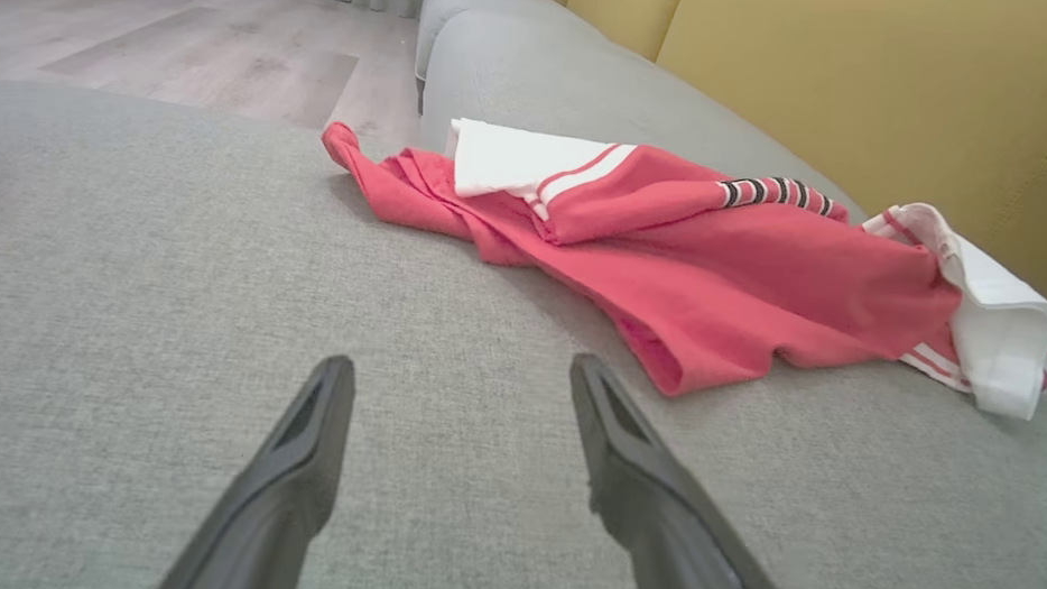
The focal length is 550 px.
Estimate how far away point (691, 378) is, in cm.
21.0
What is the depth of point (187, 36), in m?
1.871
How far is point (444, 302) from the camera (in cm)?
23.3
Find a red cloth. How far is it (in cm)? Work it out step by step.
Position in the image: (724, 285)
Edge pixels: (364, 192), (922, 340)
Size in pixels = sqrt((922 - 364)**2 + (340 - 192)**2) = 577 px
Physical size ~ 28.2 cm
Depth = focal length * physical size / size in pixels = 550 * 28.2 / 577 = 26.9 cm
